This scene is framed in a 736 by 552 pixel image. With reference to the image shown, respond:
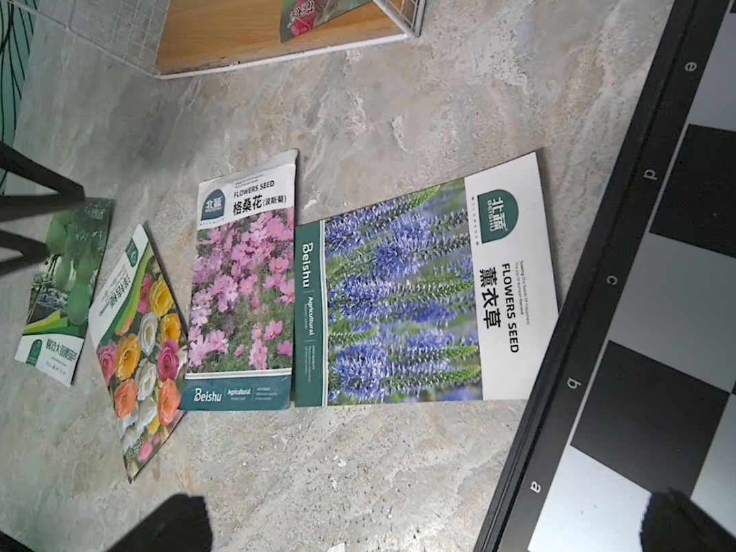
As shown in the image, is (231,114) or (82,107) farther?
(82,107)

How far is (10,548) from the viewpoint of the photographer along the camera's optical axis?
50.6 centimetres

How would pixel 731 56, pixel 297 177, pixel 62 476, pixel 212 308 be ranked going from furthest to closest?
pixel 62 476, pixel 212 308, pixel 297 177, pixel 731 56

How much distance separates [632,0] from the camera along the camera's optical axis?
8.19 inches

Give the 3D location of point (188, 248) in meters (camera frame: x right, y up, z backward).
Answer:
(-0.147, 0.023, -0.403)

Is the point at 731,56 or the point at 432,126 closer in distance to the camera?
the point at 731,56

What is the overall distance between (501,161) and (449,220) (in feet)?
0.132

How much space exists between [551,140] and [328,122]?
6.26 inches

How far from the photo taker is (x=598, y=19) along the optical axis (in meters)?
0.217

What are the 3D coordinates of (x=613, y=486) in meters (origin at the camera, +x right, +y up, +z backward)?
(0.087, -0.069, -0.157)

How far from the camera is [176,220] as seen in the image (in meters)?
0.422

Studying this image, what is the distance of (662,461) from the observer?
149 millimetres

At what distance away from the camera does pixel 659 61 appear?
164 millimetres

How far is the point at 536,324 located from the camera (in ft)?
0.703

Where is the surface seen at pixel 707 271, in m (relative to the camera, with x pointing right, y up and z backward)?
(0.118, 0.001, -0.147)

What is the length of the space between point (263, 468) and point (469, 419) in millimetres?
150

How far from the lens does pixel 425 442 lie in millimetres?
245

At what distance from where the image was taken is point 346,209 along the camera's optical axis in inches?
11.83

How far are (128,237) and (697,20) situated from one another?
47.3 centimetres

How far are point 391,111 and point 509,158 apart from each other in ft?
0.292

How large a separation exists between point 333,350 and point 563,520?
0.527ft

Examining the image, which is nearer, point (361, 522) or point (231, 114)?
point (361, 522)

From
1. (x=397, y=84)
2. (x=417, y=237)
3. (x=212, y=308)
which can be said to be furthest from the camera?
(x=212, y=308)
